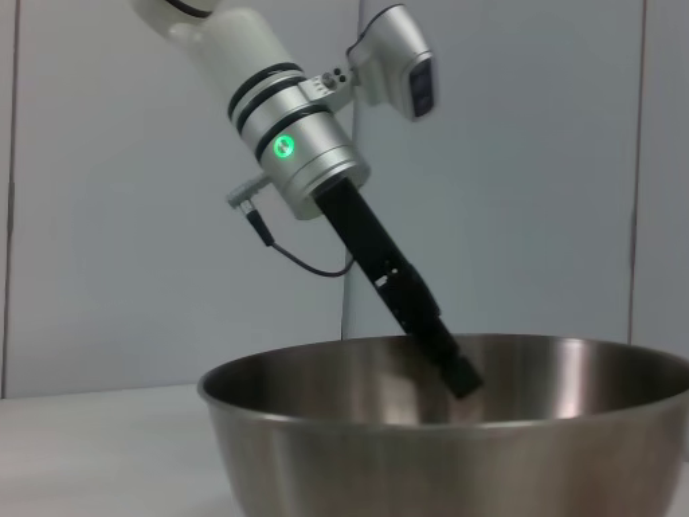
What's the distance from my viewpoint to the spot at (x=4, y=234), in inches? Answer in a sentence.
Looking through the camera, the spot at (x=4, y=234) is about 30.6 inches away.
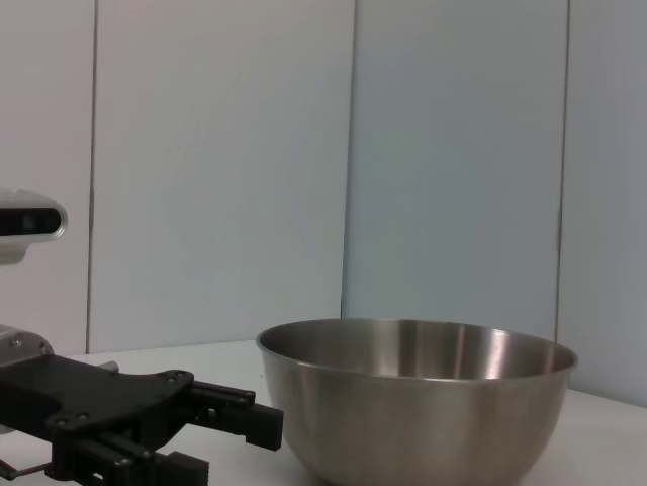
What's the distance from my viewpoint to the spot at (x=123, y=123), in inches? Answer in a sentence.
Looking through the camera, the spot at (x=123, y=123) is about 31.6 inches away.
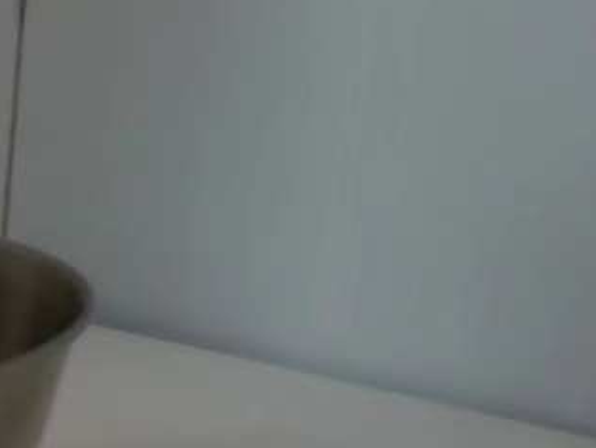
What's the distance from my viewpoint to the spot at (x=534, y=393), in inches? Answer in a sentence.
Looking through the camera, the spot at (x=534, y=393) is about 21.5 inches away.
